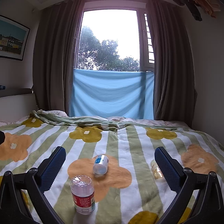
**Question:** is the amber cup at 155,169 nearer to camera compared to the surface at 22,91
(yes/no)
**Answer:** yes

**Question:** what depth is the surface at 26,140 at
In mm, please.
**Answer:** roughly 503 mm

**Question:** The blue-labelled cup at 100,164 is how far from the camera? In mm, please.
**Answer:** roughly 385 mm

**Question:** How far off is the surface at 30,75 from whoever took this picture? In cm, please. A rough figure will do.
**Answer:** roughly 107 cm

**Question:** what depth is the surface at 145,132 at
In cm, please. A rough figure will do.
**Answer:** roughly 73 cm

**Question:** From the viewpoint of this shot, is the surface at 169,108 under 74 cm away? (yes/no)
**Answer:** no

